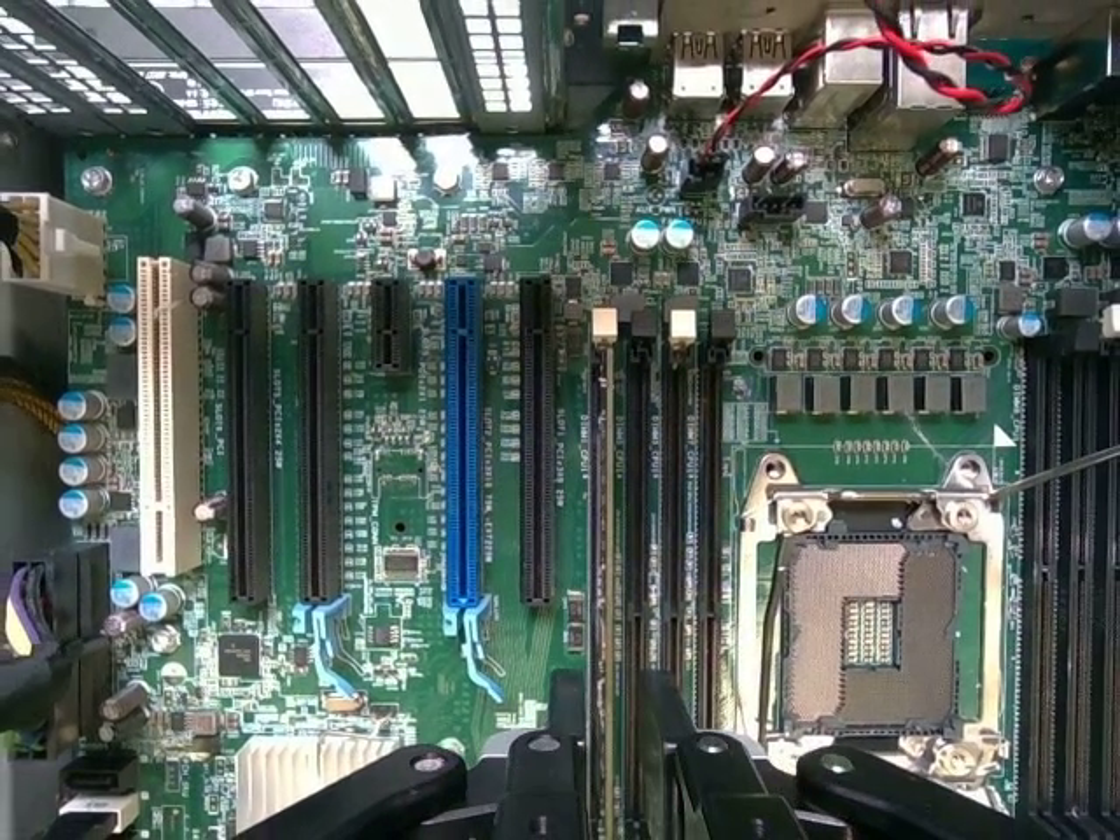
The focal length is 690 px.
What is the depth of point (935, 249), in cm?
19.6
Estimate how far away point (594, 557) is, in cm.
19.7
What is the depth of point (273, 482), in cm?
19.8
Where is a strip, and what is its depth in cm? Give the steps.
Location: (538, 349)
Edge pixels: (538, 279), (538, 606)
Size in pixels = 606 - 279 = 327 px
Physical size ≈ 9.0 cm
Distance = focal length × physical size / size in pixels = 690 × 9.0 / 327 = 19.0 cm
